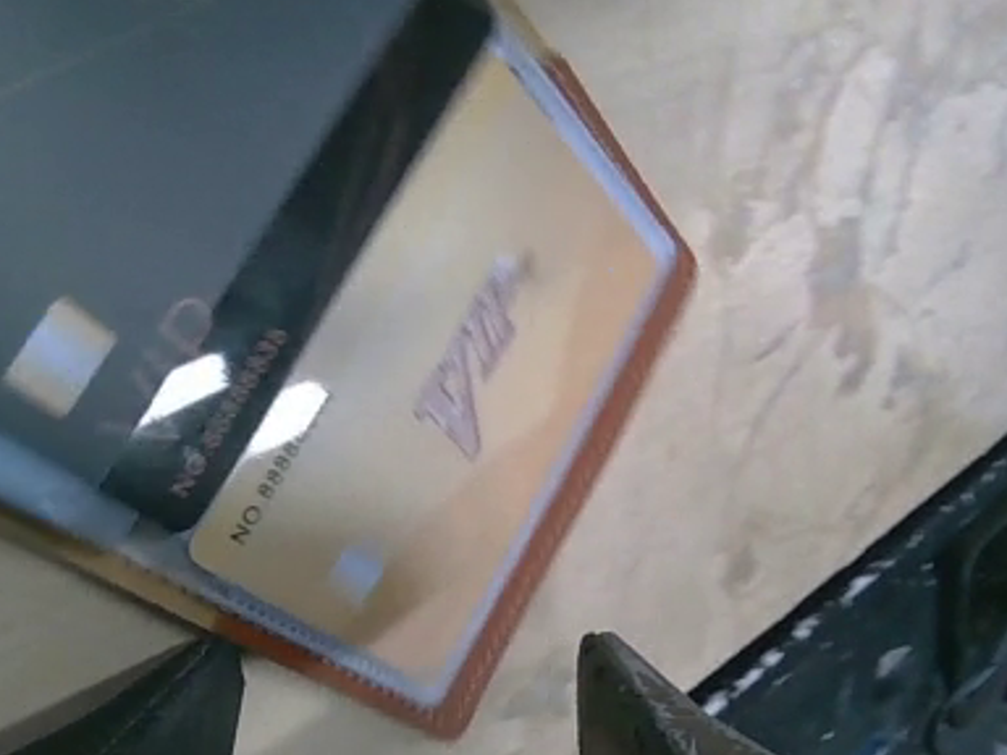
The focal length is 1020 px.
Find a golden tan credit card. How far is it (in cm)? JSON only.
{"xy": [378, 509], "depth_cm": 15.8}
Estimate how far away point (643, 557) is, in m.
0.22
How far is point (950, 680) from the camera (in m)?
0.34
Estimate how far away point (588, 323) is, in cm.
17.9
